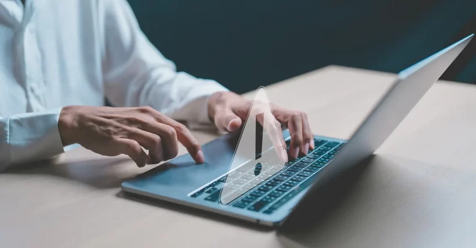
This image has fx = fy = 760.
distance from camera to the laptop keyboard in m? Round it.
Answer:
around 0.85 meters
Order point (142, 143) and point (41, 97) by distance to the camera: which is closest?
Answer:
point (142, 143)
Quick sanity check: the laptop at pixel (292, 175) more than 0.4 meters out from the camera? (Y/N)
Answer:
Y
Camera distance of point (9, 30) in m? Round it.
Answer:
around 1.20 meters
